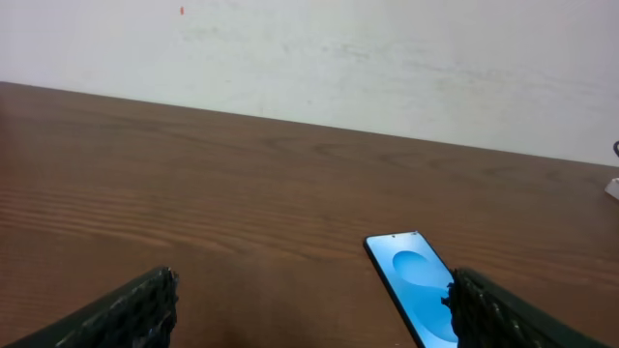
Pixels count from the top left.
The side offset from the fingertips to the phone works out to 103mm to the right.
Along the gripper's pointing direction, the phone lies ahead of the fingertips by 172mm.
